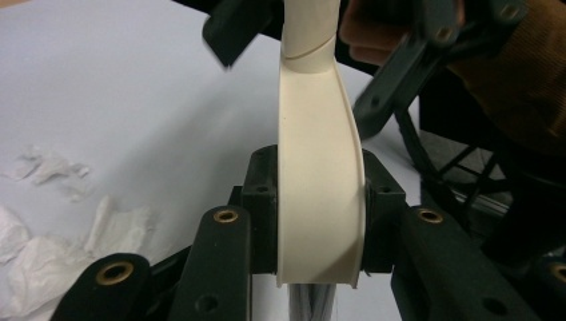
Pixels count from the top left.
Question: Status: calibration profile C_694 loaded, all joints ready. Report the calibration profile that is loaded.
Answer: The loaded calibration profile is C_694.

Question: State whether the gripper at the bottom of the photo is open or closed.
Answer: It is closed on an object between its fingers.

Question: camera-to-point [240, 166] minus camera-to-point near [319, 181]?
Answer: 16.9cm

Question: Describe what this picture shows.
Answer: A black gripper holds a long cream-coloured object with raised edges above a white surface, with crumpled white paper to the left and other black mechanical parts near the top.

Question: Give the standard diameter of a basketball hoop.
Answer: A standard basketball hoop is 18 inches (about 46 cm) in diameter.

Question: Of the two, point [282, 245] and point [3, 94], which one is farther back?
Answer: point [3, 94]

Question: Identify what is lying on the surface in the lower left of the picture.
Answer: It is crumpled white paper, which looks like tissue.

